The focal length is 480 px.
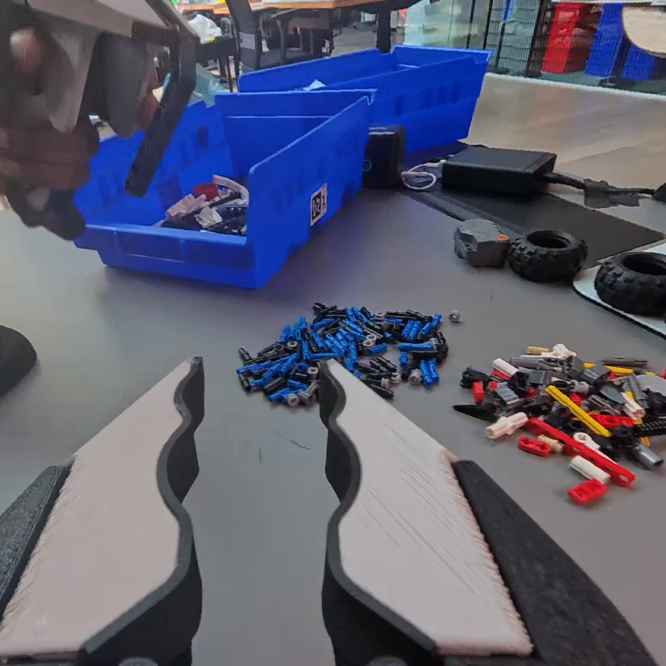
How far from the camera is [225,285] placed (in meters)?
0.439

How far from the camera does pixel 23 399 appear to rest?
1.007 feet

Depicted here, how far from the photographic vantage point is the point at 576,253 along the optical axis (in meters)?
0.411

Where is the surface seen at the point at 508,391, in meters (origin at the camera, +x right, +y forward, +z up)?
(0.097, 0.290, -0.038)

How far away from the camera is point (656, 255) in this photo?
1.280 feet

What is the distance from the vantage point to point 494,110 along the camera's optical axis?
4076 mm

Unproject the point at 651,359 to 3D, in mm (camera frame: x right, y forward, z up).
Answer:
(194, 334, -23)

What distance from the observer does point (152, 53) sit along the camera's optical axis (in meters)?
0.238

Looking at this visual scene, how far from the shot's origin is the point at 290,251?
47.2 centimetres

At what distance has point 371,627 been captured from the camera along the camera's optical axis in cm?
6.4

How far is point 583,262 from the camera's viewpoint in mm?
419
